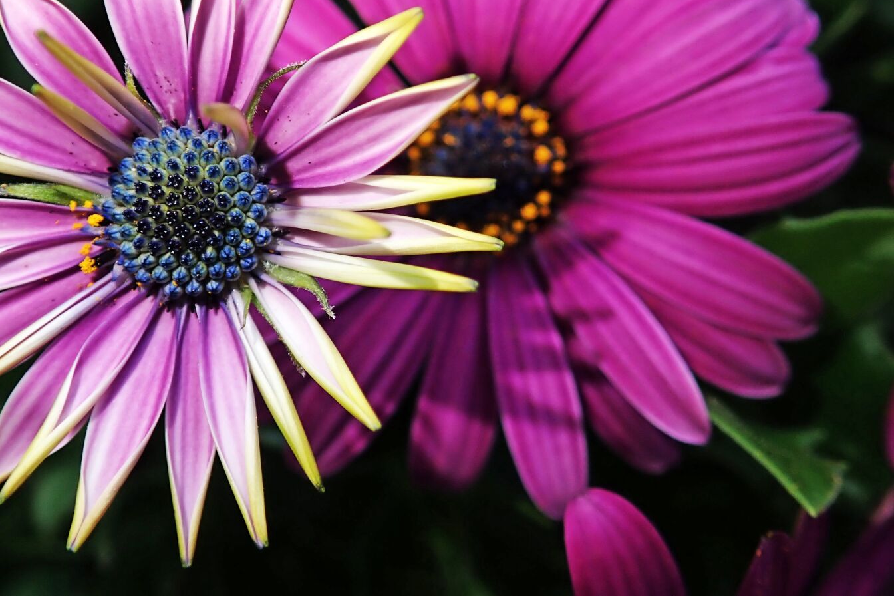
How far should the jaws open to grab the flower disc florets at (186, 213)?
about 15 mm

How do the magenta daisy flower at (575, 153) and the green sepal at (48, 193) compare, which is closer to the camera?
the green sepal

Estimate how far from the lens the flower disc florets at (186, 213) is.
about 133 mm

